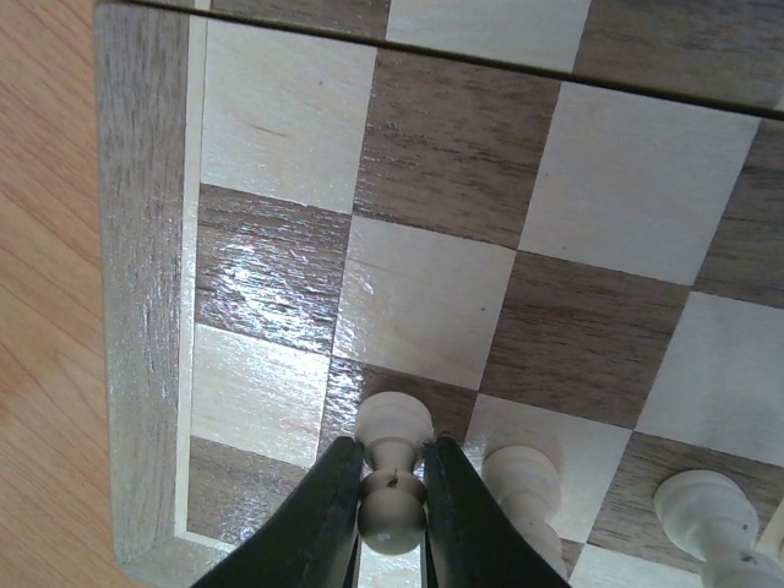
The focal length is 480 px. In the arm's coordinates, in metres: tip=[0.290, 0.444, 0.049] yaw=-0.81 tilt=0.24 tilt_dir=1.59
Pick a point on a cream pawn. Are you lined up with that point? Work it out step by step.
Cream pawn: pixel (393, 515)
Going straight down, the gripper lands at: (397, 463)
Gap right in the image ≈ 0.003 m
Gap up in the image ≈ 0.005 m (measured in the arm's xy plane; from this camera angle, the point appears below the landing spot)
Image right, in the arm's axes = (cos(yaw), sin(yaw)) = (cos(-0.81), sin(-0.81)) = (0.689, -0.724)
Image up, in the arm's axes = (-sin(yaw), cos(yaw)) = (0.724, 0.689)
Move = gap right · image right + gap up · image up = 0.003 · (0.689, -0.724) + 0.005 · (0.724, 0.689) = (0.006, 0.001) m
Target = tip + move = (0.290, 0.444) + (0.006, 0.001) = (0.296, 0.445) m
Length of the move = √(0.006² + 0.001²) = 0.006 m
Lined up (within 0.02 m)? 0.006 < 0.02, so yes
